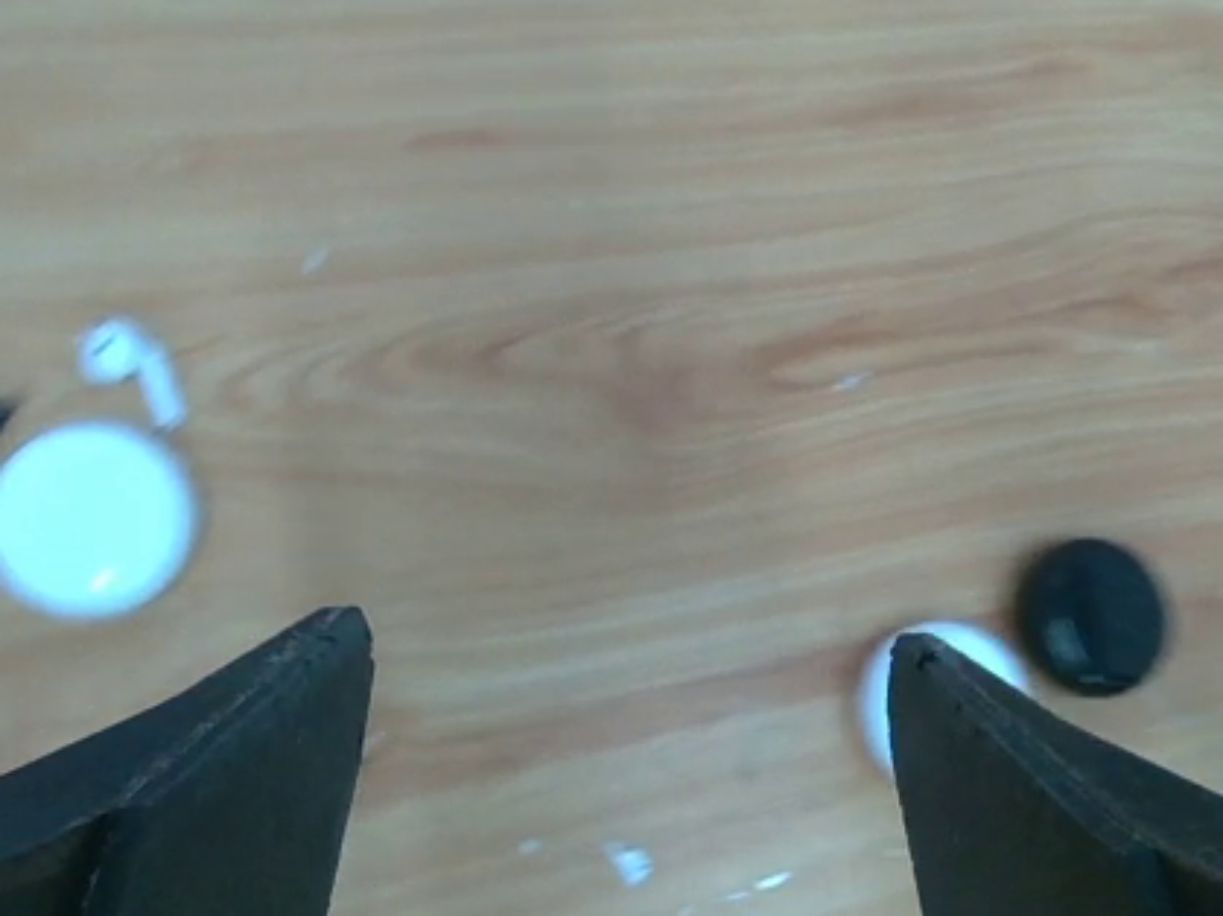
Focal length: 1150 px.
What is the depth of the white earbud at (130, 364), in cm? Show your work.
Actual size ~ 3.0 cm
Edges: (86, 333), (184, 401)
Apparent size = sqrt((184 - 86)**2 + (401 - 333)**2) = 119 px
Depth = focal length * actual size / apparent size = 1150 * 3.0 / 119 = 29.0 cm
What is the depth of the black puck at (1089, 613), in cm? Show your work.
Actual size ~ 4.8 cm
Edges: (1056, 546), (1128, 689)
Apparent size = sqrt((1128 - 1056)**2 + (689 - 546)**2) = 160 px
Depth = focal length * actual size / apparent size = 1150 * 4.8 / 160 = 34.5 cm
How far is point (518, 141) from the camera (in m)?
0.345
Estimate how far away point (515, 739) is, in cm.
31.4
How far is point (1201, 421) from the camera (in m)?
0.384
